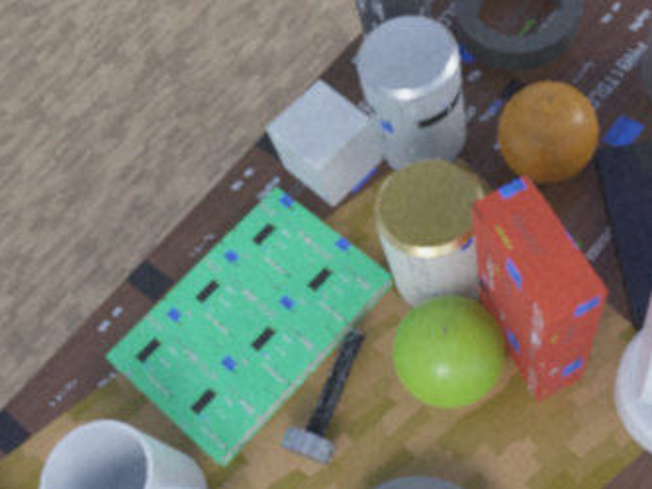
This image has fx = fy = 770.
### Based on this photo, what's the distance between the surface at <564, 376> and the surface at <77, 315>? I need it in millimeters. A rough figure will do.
1145

### What depth would a depth sensor at the camera report for the block near <326, 141>? I need it in millimeters. A rough figure will do.
614

### Camera distance of the surface at <77, 315>? I need it in millimeters. A rough figure will do.
1479

### The surface at <261, 278> — depth? I need it in millimeters. A rough figure will do.
623

### how far away is the surface at <196, 349> from the camera in this shot
I need it in millimeters. A rough figure will do.
608

